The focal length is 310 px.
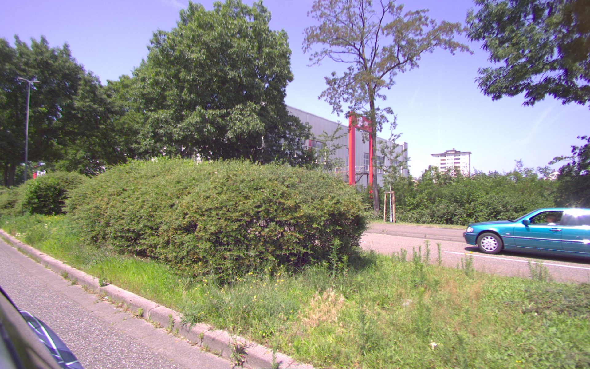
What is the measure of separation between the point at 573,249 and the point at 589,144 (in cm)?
1155

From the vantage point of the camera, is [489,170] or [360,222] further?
[489,170]

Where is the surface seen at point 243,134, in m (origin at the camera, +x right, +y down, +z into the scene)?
(-3.00, -3.02, 19.63)

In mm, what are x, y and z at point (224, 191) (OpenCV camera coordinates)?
(-961, 107, 4483)

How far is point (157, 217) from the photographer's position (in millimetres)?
5569

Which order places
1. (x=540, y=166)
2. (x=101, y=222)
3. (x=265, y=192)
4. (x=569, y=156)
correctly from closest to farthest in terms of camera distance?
(x=265, y=192) → (x=101, y=222) → (x=569, y=156) → (x=540, y=166)

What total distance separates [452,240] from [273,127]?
16757mm

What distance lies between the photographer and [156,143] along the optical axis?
2541 cm

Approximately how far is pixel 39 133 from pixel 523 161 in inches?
1783

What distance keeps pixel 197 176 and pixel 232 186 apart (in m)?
1.42

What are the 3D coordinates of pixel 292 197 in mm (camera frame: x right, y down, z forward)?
(25, 209, 4587)

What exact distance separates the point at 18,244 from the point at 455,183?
28.4 metres

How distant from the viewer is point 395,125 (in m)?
18.3

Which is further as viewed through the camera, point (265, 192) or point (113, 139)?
point (113, 139)

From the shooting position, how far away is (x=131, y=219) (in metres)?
5.59

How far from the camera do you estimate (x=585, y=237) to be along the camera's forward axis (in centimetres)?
764

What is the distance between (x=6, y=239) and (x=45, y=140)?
2622 cm

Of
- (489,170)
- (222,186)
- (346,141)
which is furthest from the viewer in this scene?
(346,141)

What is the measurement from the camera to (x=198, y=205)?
4.40 metres

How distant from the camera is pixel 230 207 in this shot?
13.5 feet

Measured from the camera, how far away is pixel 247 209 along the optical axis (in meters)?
4.12

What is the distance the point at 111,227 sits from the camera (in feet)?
21.2

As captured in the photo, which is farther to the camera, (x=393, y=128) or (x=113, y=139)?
(x=113, y=139)
